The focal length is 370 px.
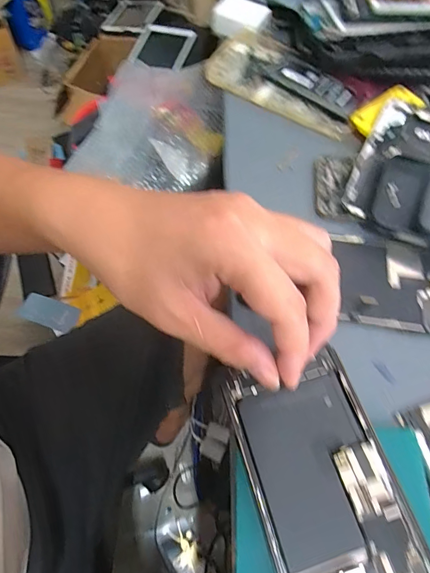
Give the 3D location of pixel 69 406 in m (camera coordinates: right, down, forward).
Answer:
(-0.173, 0.143, 0.438)

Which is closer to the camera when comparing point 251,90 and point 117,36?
point 251,90

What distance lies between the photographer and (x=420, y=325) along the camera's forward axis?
0.877 ft

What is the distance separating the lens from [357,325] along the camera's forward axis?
0.266 metres

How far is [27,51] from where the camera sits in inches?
58.97

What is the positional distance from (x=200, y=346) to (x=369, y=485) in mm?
119

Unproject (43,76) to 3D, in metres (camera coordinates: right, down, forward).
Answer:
(-0.685, -0.838, 1.468)

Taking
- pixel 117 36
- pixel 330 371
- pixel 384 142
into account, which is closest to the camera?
pixel 330 371

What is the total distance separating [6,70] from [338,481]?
1.747 metres

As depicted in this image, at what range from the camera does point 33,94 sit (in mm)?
1436

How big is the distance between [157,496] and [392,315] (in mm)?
785

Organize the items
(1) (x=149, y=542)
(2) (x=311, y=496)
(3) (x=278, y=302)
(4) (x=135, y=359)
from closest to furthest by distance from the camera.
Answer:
(3) (x=278, y=302), (2) (x=311, y=496), (4) (x=135, y=359), (1) (x=149, y=542)

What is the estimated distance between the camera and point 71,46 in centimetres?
151.1

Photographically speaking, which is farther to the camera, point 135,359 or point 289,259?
point 135,359

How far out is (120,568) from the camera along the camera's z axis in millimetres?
789

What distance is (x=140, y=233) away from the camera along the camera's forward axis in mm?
182

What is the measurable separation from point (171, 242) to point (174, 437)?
80.0 centimetres

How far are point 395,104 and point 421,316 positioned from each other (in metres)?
0.213

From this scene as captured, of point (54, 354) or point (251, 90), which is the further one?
point (54, 354)

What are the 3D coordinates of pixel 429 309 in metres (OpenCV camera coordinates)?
(0.158, 0.017, 0.272)

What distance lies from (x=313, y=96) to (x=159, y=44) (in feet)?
3.353

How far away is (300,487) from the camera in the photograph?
20.2 cm

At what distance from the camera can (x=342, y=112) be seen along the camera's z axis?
0.359 m
